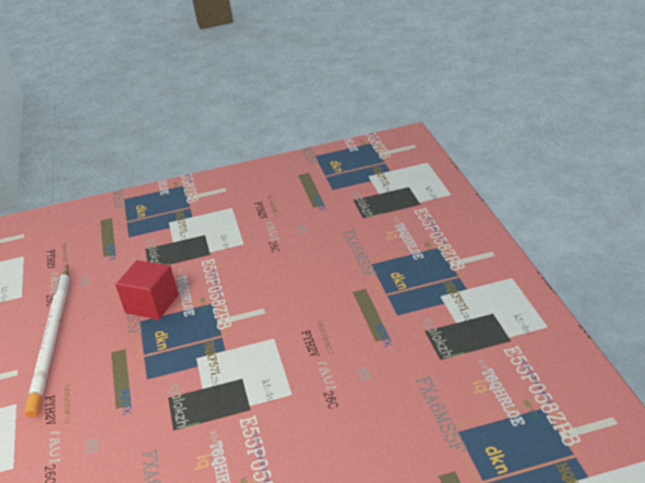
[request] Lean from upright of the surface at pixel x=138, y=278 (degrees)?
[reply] 90 degrees
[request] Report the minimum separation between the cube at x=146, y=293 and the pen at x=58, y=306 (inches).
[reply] 1.7in
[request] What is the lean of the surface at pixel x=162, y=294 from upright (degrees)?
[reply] 0 degrees
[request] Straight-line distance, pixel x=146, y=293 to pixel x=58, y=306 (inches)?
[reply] 2.8in
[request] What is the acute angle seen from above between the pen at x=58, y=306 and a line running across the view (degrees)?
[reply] 85 degrees
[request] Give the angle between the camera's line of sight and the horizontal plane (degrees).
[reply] 35 degrees
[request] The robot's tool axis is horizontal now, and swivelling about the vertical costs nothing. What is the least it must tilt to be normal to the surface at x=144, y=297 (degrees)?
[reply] 0 degrees
